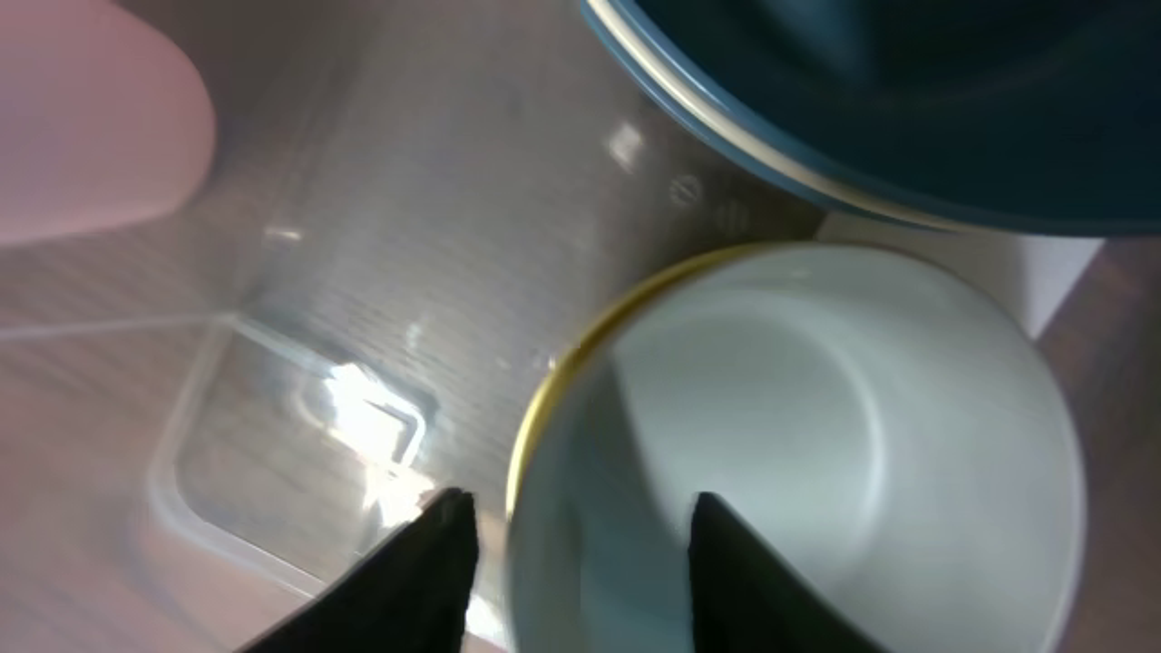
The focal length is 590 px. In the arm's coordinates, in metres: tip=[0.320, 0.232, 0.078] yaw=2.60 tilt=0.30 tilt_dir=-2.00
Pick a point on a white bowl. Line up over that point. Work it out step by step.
White bowl: at (811, 383)
Spot straight below the gripper: (586, 398)
Error right in the picture ≈ 0.055 m
Error up in the picture ≈ 0.015 m
Picture right, in the arm's axes = (cos(yaw), sin(yaw)) = (cos(2.60), sin(2.60)) = (-0.857, 0.516)
Picture up, in the arm's axes = (-sin(yaw), cos(yaw)) = (-0.516, -0.857)
Move = error right × picture right + error up × picture up = 0.055 × (-0.857, 0.516) + 0.015 × (-0.516, -0.857) = (-0.055, 0.016) m
Target = tip + move = (0.320, 0.232) + (-0.055, 0.016) = (0.265, 0.248) m
Distance to move = √((-0.055)² + 0.016²) = 0.057 m
Already lined up (within 0.02 m)? 0.057 ≥ 0.02, so no
